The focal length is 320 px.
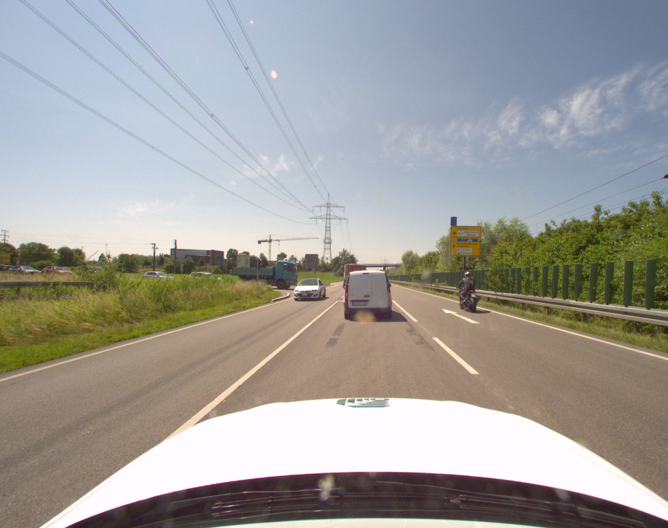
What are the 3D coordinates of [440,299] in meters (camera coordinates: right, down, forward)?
(7.09, 2.32, 20.86)

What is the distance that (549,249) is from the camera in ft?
53.1

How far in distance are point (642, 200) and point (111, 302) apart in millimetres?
19268

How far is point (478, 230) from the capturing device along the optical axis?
86.1 ft

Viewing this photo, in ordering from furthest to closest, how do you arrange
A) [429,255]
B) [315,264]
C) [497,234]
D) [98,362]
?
[315,264], [429,255], [497,234], [98,362]

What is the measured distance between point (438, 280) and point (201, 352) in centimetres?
2587

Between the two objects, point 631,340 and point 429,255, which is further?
point 429,255

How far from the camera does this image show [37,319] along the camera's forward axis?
9.11 m

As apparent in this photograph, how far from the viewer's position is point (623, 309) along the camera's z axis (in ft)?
25.1

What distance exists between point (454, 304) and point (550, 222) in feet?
22.5

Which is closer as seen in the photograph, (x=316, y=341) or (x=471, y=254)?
(x=316, y=341)

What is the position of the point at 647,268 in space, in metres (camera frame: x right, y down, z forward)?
(7.72, 0.11, 7.41)

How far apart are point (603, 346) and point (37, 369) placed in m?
10.8

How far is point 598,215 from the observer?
13742mm

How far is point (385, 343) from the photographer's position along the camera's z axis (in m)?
7.22

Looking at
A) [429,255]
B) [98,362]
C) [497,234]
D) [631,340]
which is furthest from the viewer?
[429,255]

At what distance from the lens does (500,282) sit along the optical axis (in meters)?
15.3

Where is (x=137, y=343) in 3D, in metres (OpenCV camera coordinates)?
(-4.68, 1.89, 8.12)

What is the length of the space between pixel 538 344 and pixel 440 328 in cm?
271

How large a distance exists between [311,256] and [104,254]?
1404 inches

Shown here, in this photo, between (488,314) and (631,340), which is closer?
(631,340)

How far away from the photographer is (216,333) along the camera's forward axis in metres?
9.20

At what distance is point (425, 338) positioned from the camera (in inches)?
303
